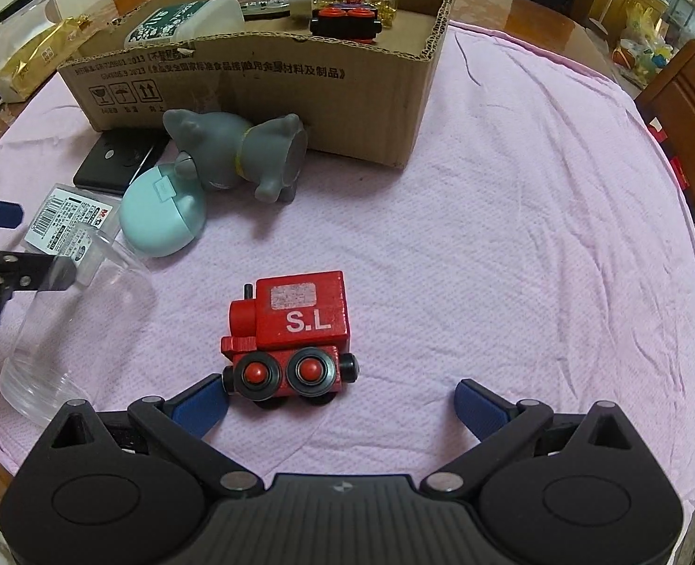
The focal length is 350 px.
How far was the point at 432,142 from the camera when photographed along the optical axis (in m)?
0.206

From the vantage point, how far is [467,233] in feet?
0.591

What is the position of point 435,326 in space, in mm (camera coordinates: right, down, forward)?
(42, 21, 160)

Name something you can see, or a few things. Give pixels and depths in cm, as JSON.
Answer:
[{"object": "red toy train", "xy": [291, 332], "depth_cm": 12.8}, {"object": "pink cloth", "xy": [518, 258], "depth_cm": 17.5}]

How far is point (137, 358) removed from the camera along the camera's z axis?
149mm

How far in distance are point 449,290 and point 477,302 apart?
0.61 inches

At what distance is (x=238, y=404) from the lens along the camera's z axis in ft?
0.464

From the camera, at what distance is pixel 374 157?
0.607ft

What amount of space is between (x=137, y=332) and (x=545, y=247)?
8.97 inches

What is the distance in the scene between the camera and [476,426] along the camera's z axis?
0.110m

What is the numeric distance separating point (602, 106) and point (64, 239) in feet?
1.522

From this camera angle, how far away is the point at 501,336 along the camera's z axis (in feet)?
0.516

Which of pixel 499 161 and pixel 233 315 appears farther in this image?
pixel 499 161

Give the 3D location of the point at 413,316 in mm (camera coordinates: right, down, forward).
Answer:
(31, 16, 161)

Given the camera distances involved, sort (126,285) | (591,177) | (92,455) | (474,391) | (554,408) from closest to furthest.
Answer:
(92,455), (474,391), (554,408), (126,285), (591,177)

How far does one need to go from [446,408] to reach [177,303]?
13.8cm

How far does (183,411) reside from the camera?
9.3 cm

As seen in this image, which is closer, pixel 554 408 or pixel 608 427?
pixel 608 427
